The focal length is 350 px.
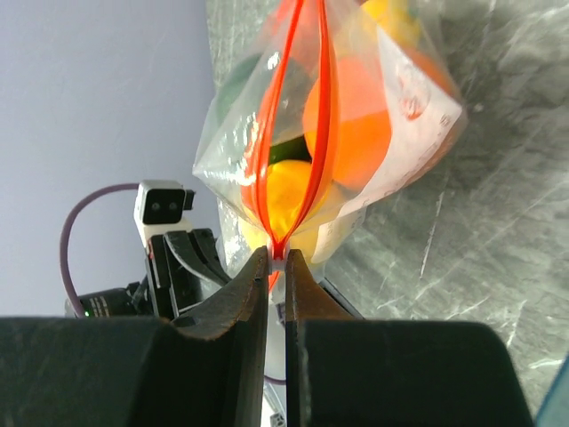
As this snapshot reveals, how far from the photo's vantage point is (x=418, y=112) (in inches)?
5.45

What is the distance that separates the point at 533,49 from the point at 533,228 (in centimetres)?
9.9

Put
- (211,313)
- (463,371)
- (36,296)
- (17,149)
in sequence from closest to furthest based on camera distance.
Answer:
(463,371) < (211,313) < (17,149) < (36,296)

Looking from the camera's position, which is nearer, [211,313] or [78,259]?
[211,313]

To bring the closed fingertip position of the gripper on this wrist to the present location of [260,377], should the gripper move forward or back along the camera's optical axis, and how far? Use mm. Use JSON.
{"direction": "back", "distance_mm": 57}

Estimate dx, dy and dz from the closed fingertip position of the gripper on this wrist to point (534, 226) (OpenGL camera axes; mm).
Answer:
(149, 10, -55)

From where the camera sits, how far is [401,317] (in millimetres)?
337

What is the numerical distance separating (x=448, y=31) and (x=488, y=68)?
3.7 cm

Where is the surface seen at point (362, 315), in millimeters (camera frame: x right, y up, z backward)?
(81, -119, -400)

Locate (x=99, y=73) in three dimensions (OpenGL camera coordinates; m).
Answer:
(-0.314, 0.226, -0.564)

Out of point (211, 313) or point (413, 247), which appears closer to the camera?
point (211, 313)

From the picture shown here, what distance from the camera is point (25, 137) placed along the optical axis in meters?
0.55

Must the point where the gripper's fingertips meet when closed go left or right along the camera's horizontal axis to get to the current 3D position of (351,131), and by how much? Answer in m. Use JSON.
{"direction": "right", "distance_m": 0.029}

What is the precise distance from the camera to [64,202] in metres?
0.63

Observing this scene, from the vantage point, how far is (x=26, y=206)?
59.9 cm

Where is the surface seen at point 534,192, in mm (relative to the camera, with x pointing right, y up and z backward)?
(140, 11, -199)

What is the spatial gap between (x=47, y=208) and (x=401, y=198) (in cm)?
62.0

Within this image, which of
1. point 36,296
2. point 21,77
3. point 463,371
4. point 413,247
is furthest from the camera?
point 36,296

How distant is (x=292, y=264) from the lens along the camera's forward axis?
11.9 cm

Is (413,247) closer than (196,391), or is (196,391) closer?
(196,391)

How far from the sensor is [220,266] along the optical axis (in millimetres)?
327

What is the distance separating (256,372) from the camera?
82 mm

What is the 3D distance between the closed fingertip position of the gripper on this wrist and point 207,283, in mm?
176

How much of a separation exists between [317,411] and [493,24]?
0.768 ft

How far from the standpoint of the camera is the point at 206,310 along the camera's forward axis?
0.266 ft

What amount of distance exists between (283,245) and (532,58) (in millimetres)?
168

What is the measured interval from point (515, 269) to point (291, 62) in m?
0.20
